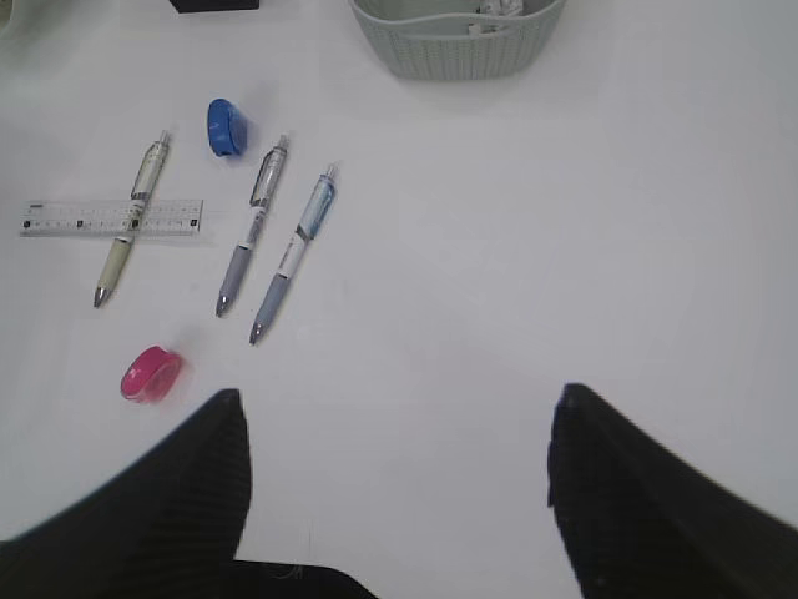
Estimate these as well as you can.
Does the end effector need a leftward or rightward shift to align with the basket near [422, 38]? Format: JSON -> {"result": "right"}
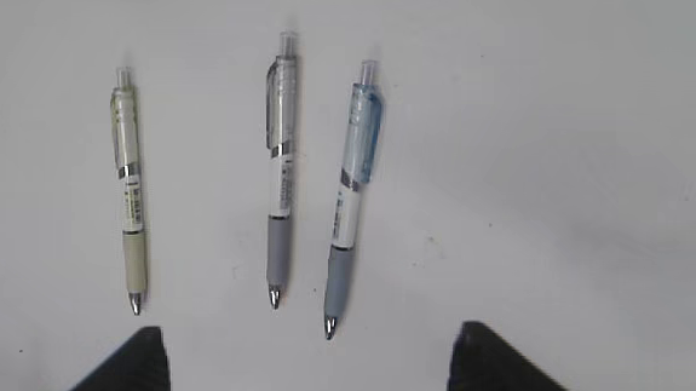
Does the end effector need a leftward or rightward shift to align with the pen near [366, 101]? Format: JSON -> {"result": "right"}
